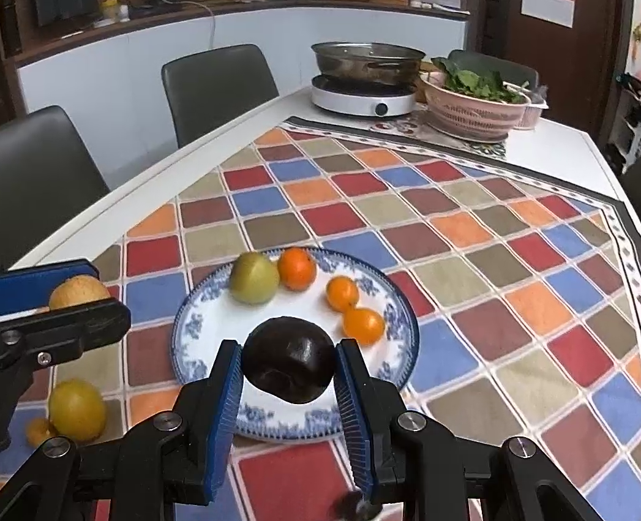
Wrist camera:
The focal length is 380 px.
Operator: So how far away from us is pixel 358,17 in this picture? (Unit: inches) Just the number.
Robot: 64.2
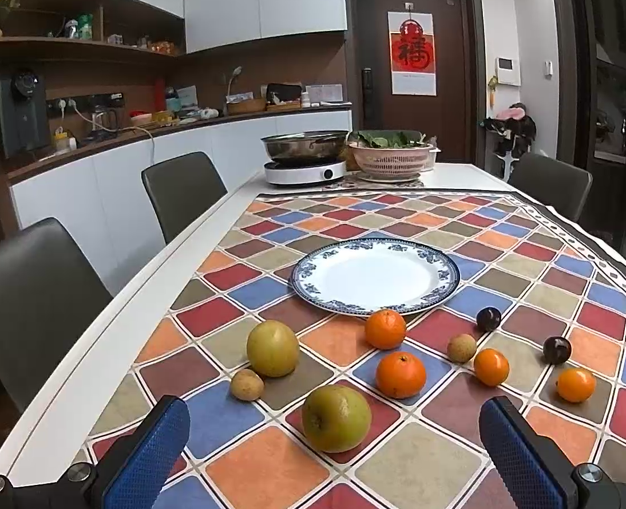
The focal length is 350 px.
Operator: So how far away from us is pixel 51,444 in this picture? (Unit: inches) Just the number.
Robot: 8.7
